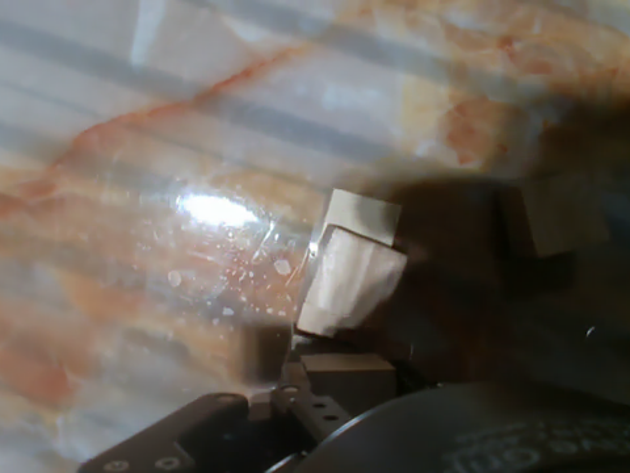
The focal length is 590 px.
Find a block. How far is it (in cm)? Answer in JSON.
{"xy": [555, 222], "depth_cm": 23.9}
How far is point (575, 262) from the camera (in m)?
0.27
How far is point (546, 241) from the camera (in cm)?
23.9
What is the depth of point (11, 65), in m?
0.28
